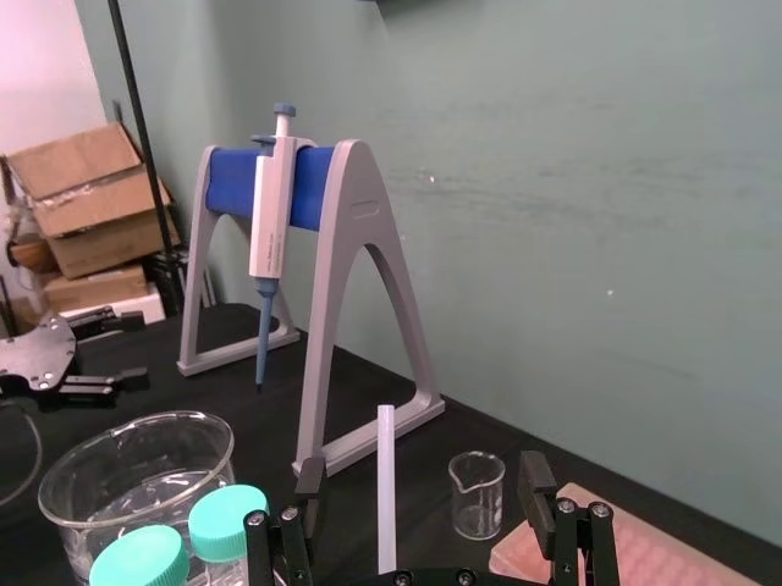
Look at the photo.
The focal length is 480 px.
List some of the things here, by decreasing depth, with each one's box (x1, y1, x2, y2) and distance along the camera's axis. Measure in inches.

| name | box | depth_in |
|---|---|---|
| black metal pole | [0, 276, 20, 337] | 82.9 |
| cardboard box | [61, 283, 166, 325] | 62.7 |
| cardboard box | [44, 265, 148, 313] | 62.6 |
| cardboard box | [7, 123, 163, 278] | 61.5 |
| tube with turquoise cap | [249, 103, 312, 391] | 15.7 |
| white plastic stick | [275, 114, 290, 137] | 15.7 |
| gray blue pipette stand | [178, 139, 445, 475] | 14.6 |
| small glass beaker | [448, 450, 506, 541] | 14.1 |
| small glass beaker | [38, 411, 235, 585] | 11.2 |
| tube with turquoise cap | [188, 485, 269, 584] | 7.9 |
| tube with turquoise cap | [89, 525, 189, 586] | 7.5 |
| white plastic stick | [378, 405, 397, 574] | 7.3 |

